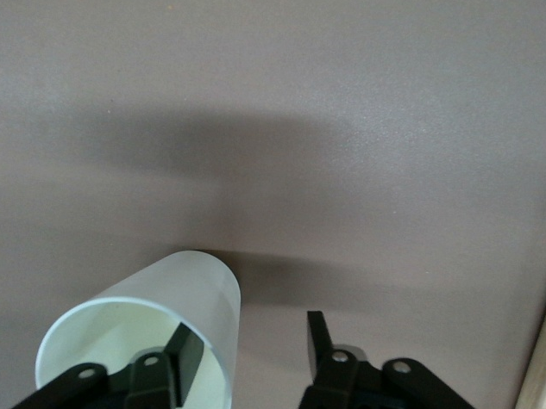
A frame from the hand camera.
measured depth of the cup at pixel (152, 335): 18.9 cm
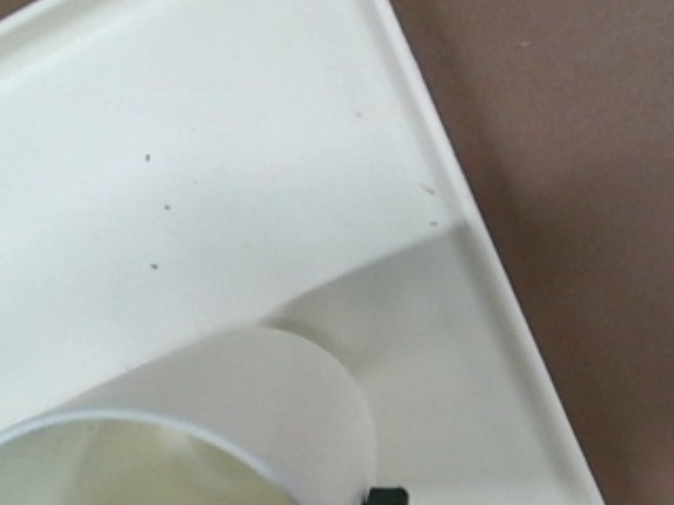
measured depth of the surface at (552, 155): 20.0 cm
